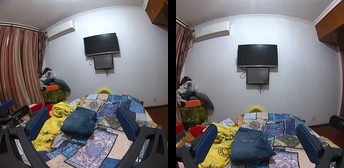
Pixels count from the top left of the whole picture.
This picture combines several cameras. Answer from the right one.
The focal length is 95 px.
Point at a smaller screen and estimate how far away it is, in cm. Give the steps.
Location: (257, 76)
Endpoints: (246, 75), (268, 75)
Span in the image = 268 − 246 = 22 px
Physical span ≈ 38.3 cm
Distance from the camera = focal length × physical span / span in the image = 95 × 38.3 / 22 = 165.4 cm
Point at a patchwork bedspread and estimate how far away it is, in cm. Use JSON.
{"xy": [284, 167], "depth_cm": 36.4}
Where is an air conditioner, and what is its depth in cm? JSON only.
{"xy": [212, 31], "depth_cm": 139.0}
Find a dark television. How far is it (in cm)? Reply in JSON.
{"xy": [257, 55], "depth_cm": 154.3}
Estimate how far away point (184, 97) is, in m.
1.327
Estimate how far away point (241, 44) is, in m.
1.572
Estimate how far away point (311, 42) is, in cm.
154.7
